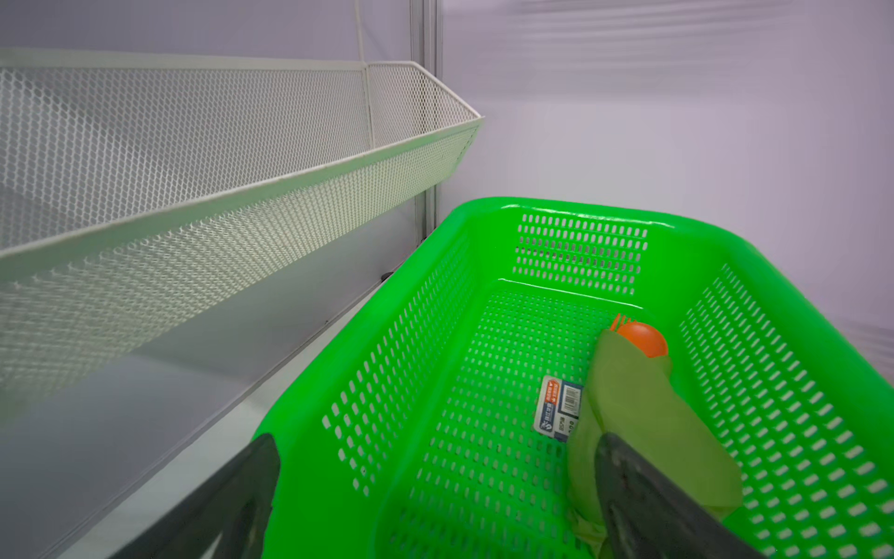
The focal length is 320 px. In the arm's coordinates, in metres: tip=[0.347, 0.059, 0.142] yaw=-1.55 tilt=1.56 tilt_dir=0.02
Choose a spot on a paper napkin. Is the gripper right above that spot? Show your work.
Paper napkin: pixel (643, 411)
Spot straight below the gripper: below the picture
Error right in the picture ≈ 0.140 m
Error up in the picture ≈ 0.087 m
Picture right, in the arm's axes = (cos(yaw), sin(yaw)) = (cos(-1.55), sin(-1.55)) = (0.021, -1.000)
Picture up, in the arm's axes = (-sin(yaw), cos(yaw)) = (1.000, 0.021)
Move = error right × picture right + error up × picture up = 0.140 × (0.021, -1.000) + 0.087 × (1.000, 0.021) = (0.090, -0.138) m
New position = tip + move = (0.347, 0.059) + (0.090, -0.138) = (0.437, -0.079) m
Length of the move = √(0.090² + (-0.138)²) = 0.165 m
Lined up (within 0.02 m)? 0.165 ≥ 0.02, so no
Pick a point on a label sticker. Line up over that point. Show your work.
Label sticker: pixel (559, 404)
Spot straight below the gripper: below the picture
Error right in the picture ≈ 0.100 m
Error up in the picture ≈ 0.120 m
Picture right, in the arm's axes = (cos(yaw), sin(yaw)) = (cos(-1.55), sin(-1.55)) = (0.021, -1.000)
Picture up, in the arm's axes = (-sin(yaw), cos(yaw)) = (1.000, 0.021)
Move = error right × picture right + error up × picture up = 0.100 × (0.021, -1.000) + 0.120 × (1.000, 0.021) = (0.122, -0.097) m
New position = tip + move = (0.347, 0.059) + (0.122, -0.097) = (0.469, -0.038) m
Length of the move = √(0.122² + (-0.097)²) = 0.156 m
Already lined up (within 0.02 m)? 0.156 ≥ 0.02, so no
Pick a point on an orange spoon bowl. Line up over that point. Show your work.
Orange spoon bowl: pixel (640, 339)
Spot straight below the gripper: below the picture
Error right in the picture ≈ 0.182 m
Error up in the picture ≈ 0.160 m
Picture right, in the arm's axes = (cos(yaw), sin(yaw)) = (cos(-1.55), sin(-1.55)) = (0.021, -1.000)
Picture up, in the arm's axes = (-sin(yaw), cos(yaw)) = (1.000, 0.021)
Move = error right × picture right + error up × picture up = 0.182 × (0.021, -1.000) + 0.160 × (1.000, 0.021) = (0.164, -0.179) m
New position = tip + move = (0.347, 0.059) + (0.164, -0.179) = (0.511, -0.120) m
Length of the move = √(0.164² + (-0.179)²) = 0.243 m
Already lined up (within 0.02 m)? 0.243 ≥ 0.02, so no
